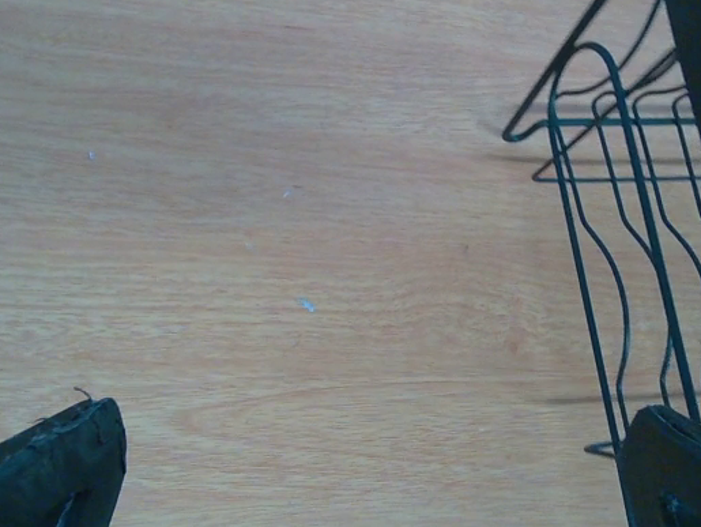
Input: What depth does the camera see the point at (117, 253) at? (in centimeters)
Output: 26.5 cm
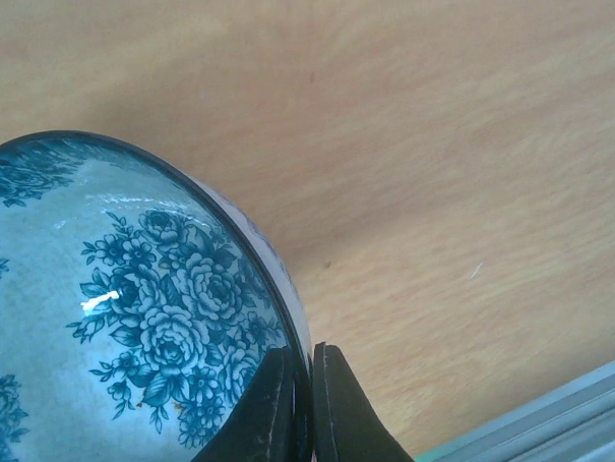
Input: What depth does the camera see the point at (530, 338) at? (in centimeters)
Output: 21.6 cm
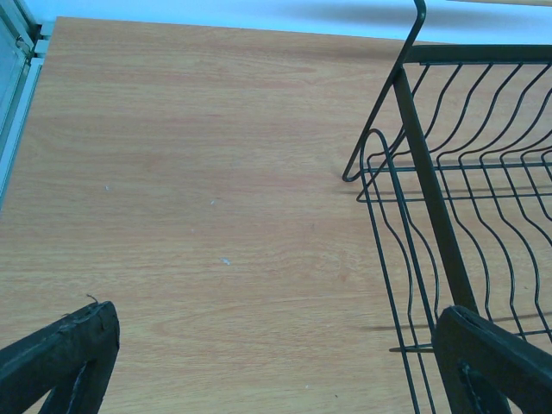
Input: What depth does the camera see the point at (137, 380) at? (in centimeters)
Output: 26.1 cm
